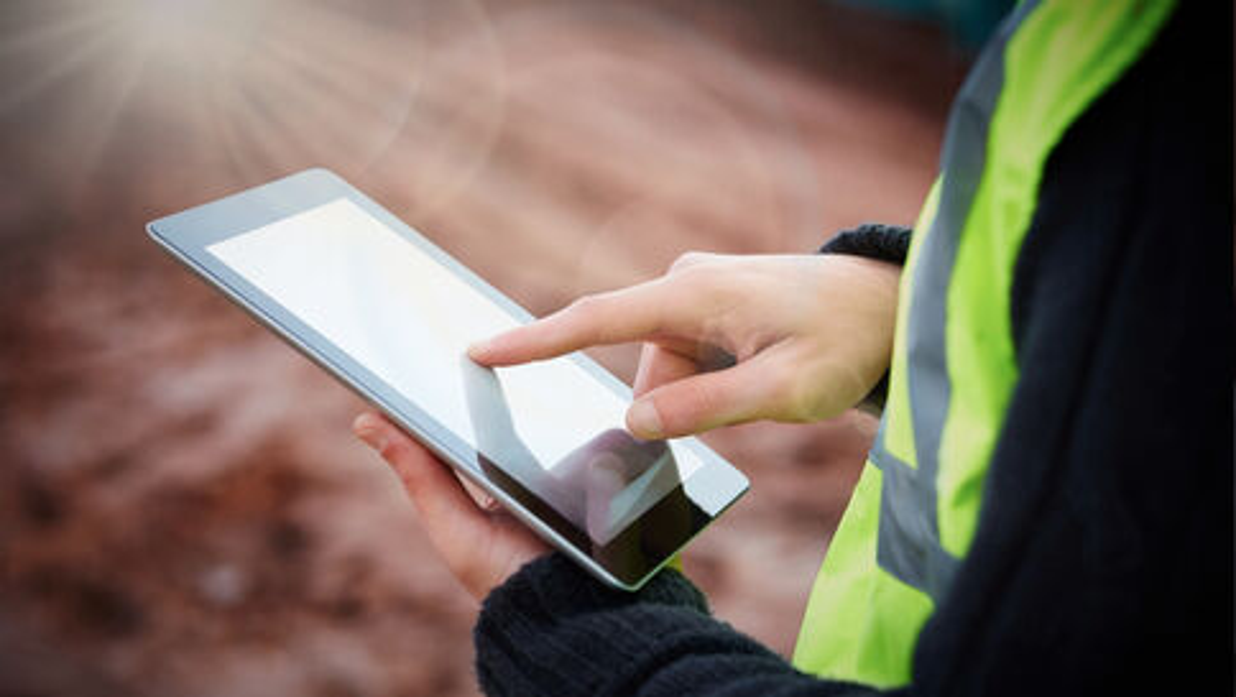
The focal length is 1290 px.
What depth does the camera see the tablet at pixel (435, 384) at, in centimeters?
46.2
The spot at (961, 348) — depth, in centimeters?
31.6
How far do you reckon the spot at (736, 402) is from the tablet at pixel (435, 384), in centimeters?
10.8
The spot at (736, 402) — depth, in centimeters?
44.0
